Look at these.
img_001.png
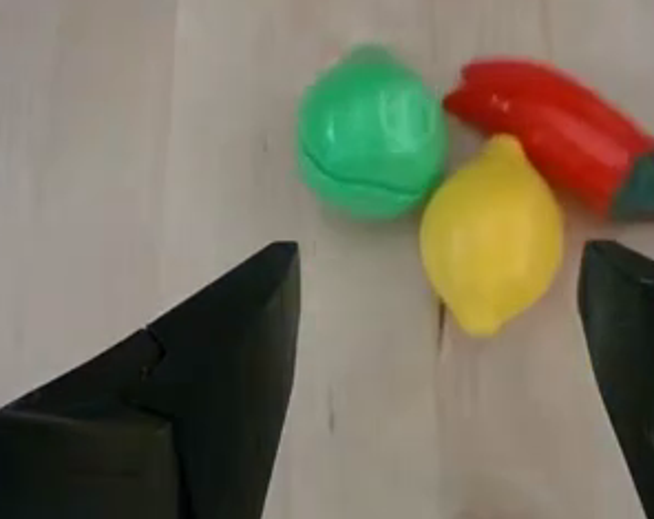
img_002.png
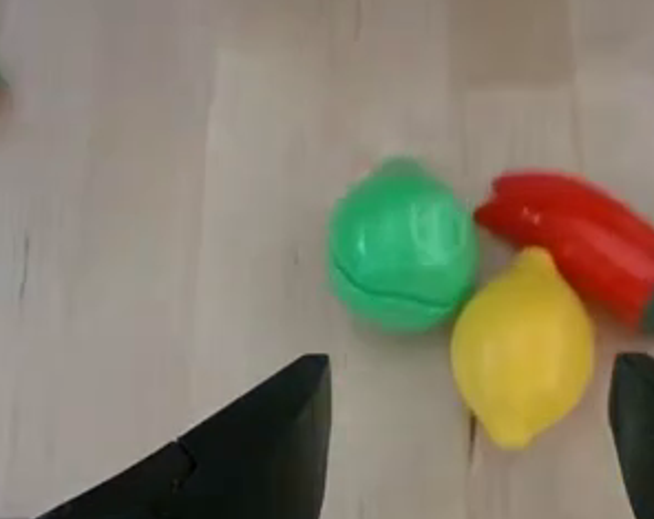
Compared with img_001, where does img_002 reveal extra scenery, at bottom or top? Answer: Top.
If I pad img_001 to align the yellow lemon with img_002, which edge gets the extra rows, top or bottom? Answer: Top.
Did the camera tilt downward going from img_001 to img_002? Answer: No.
